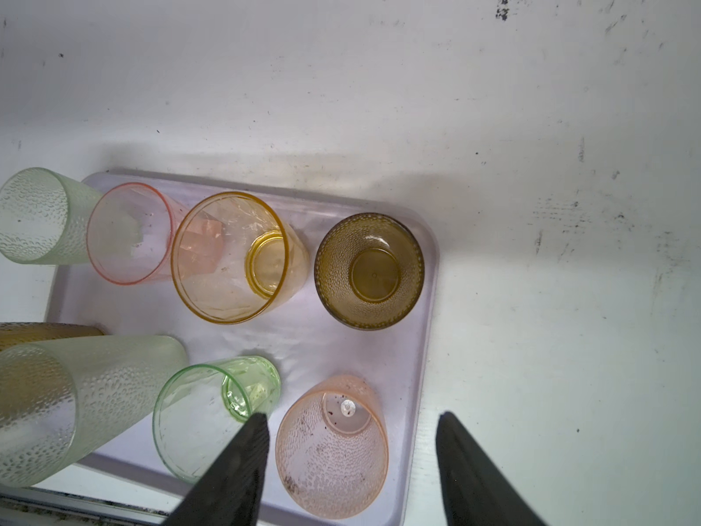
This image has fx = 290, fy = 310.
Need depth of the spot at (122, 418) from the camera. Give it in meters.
0.209
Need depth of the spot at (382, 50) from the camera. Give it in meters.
0.292
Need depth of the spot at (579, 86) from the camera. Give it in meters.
0.262
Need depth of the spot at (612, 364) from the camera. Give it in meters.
0.242
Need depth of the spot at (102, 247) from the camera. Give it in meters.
0.236
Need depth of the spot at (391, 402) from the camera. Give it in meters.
0.261
